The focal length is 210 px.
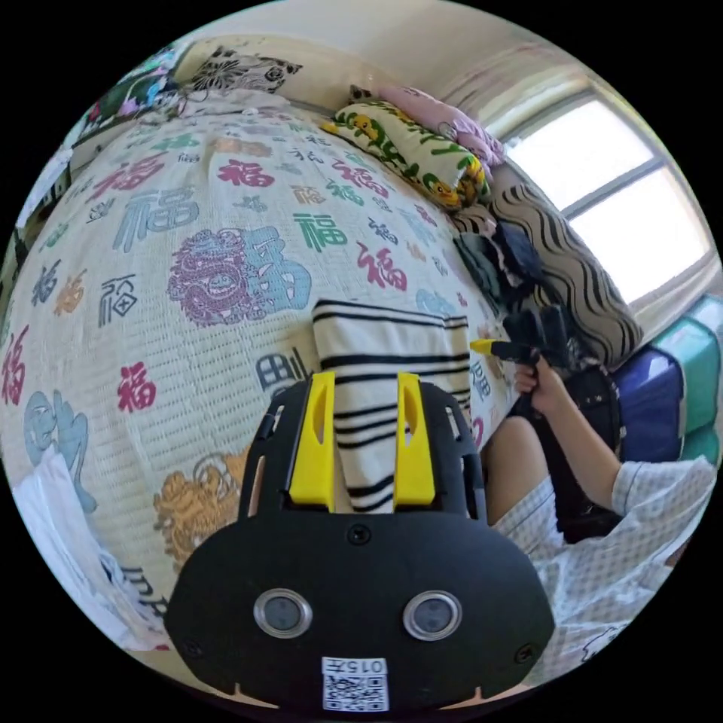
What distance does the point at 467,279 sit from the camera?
617 mm

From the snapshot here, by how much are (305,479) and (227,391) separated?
161 mm

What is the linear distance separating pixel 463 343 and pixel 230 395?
33.8 cm

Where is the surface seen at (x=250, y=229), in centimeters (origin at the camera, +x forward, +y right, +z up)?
(24.3, -16.5, 20.4)

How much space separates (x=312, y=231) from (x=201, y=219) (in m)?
0.181

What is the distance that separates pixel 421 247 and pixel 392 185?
1.269 feet

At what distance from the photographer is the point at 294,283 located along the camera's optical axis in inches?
10.01

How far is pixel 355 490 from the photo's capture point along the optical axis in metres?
0.200

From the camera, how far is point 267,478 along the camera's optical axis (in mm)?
64

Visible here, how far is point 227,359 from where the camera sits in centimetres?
18.7

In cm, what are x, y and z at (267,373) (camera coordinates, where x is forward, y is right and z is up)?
(20.7, -9.9, -0.5)

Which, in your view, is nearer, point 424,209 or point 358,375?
point 358,375

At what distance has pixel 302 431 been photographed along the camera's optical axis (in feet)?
0.270

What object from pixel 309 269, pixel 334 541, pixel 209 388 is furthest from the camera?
pixel 309 269

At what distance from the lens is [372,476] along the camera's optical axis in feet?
0.686

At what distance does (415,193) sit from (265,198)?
0.767 meters

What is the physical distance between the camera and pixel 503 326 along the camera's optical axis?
0.512 metres

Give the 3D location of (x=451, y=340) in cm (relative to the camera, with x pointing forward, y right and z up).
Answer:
(32.9, 14.6, 4.8)

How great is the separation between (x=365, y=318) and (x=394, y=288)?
0.496ft

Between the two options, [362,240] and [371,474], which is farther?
[362,240]

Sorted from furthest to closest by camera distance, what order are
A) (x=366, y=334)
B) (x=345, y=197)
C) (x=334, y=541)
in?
1. (x=345, y=197)
2. (x=366, y=334)
3. (x=334, y=541)

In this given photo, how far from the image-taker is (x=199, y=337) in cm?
17.6

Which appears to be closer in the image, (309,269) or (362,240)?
(309,269)
